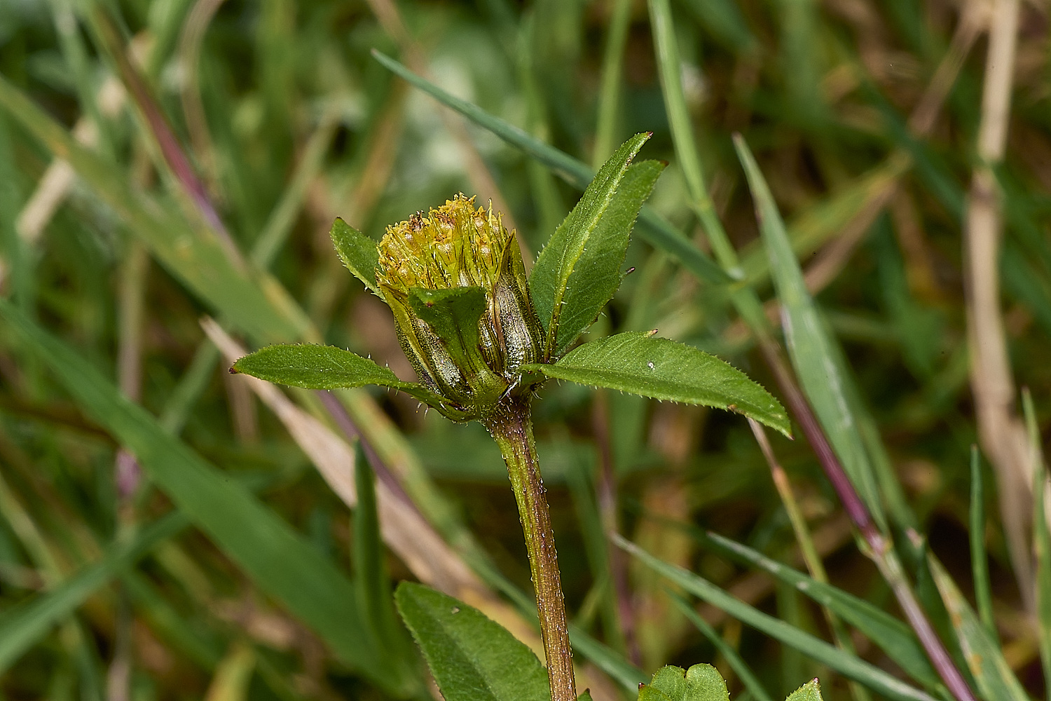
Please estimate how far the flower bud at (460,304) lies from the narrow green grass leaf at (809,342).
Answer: Approximately 49 mm
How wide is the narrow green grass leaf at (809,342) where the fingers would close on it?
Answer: Approximately 3 mm
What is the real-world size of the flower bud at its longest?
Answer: Approximately 13 mm
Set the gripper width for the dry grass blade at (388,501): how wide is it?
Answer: Approximately 4 mm
